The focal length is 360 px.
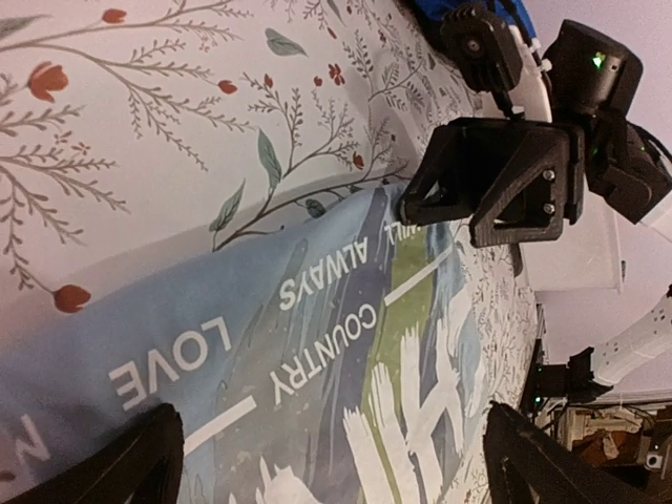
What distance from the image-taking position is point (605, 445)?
2876 millimetres

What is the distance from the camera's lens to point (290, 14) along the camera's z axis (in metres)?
0.188

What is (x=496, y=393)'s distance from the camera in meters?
0.385

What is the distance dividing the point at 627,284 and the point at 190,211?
0.829 m

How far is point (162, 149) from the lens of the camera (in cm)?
12.1

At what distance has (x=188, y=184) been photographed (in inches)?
5.05

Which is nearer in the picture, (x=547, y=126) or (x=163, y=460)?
(x=163, y=460)

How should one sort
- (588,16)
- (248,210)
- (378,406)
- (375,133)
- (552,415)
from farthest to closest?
(552,415), (588,16), (375,133), (378,406), (248,210)

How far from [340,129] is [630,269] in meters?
0.730

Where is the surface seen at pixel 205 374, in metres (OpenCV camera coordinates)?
(-0.042, 0.042, 0.107)

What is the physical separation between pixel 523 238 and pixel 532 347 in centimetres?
54.7

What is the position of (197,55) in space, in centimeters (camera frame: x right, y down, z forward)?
(-6.0, -8.5, 13.6)

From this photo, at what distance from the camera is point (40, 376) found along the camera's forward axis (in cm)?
7.5

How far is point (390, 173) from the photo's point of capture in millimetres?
247

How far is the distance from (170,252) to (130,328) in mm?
33

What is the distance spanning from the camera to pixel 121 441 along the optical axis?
6.7 centimetres

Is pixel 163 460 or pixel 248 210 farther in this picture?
pixel 248 210

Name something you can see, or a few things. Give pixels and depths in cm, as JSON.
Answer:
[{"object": "cloth", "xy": [336, 462], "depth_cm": 14.0}]
